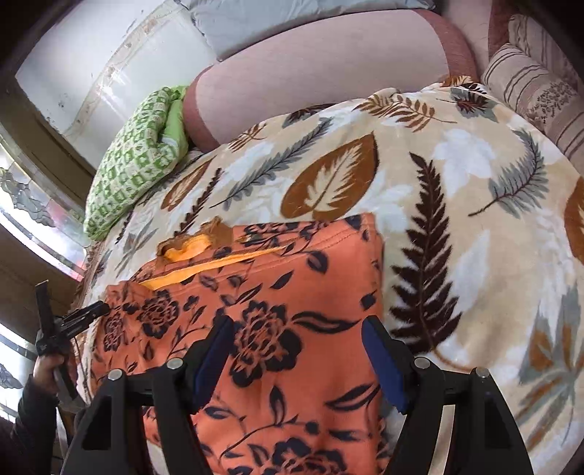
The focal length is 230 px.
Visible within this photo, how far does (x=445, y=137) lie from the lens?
0.207m

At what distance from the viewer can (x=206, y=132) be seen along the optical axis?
0.491 meters

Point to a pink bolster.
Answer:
(321,73)

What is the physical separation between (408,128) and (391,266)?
8.15 inches

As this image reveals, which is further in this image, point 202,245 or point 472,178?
point 202,245

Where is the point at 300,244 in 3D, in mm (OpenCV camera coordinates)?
(4, -11, 198)

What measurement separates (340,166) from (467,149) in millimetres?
164

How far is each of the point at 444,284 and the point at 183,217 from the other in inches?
15.30

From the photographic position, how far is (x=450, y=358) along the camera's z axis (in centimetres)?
11.3

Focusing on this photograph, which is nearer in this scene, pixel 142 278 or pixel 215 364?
pixel 215 364

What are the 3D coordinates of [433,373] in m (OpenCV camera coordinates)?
(0.049, 0.041, 0.061)

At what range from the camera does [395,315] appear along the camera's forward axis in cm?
15.1

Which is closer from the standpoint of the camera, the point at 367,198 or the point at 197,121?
the point at 367,198

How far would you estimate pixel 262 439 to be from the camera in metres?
0.120

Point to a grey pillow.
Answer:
[277, 18]

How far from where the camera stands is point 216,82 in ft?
1.343

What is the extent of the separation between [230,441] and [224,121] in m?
0.600

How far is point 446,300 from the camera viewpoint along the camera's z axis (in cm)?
13.5

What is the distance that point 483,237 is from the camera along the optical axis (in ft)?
0.437
